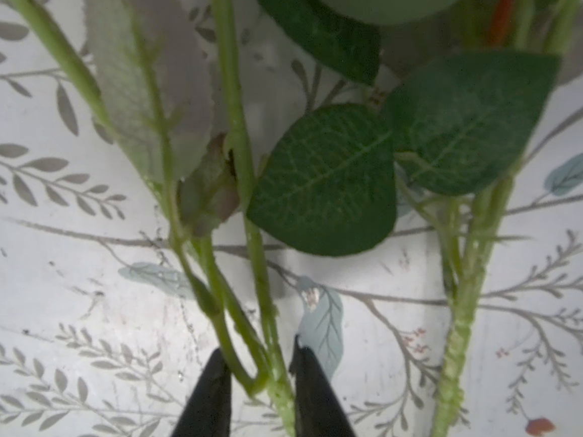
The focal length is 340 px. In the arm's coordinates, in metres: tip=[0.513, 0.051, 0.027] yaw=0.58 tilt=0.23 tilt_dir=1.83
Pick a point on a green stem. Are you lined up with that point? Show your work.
Green stem: pixel (280, 388)
Spot straight below the gripper: (266, 339)
Offset right in the picture ~ 0.005 m
Offset up in the picture ~ -0.018 m
Picture right, in the arm's axes = (cos(yaw), sin(yaw)) = (cos(0.58), sin(0.58)) = (0.836, 0.548)
Picture up, in the arm's axes = (-sin(yaw), cos(yaw)) = (-0.548, 0.836)
Move = offset right * picture right + offset up * picture up = 0.005 * (0.836, 0.548) + (-0.018) * (-0.548, 0.836) = (0.014, -0.012) m
New position = tip + move = (0.513, 0.051) + (0.014, -0.012) = (0.527, 0.039) m
Distance to move = sqrt(0.014**2 + (-0.012)**2) = 0.018 m
Lined up (within 0.02 m)? 0.018 < 0.02, so yes
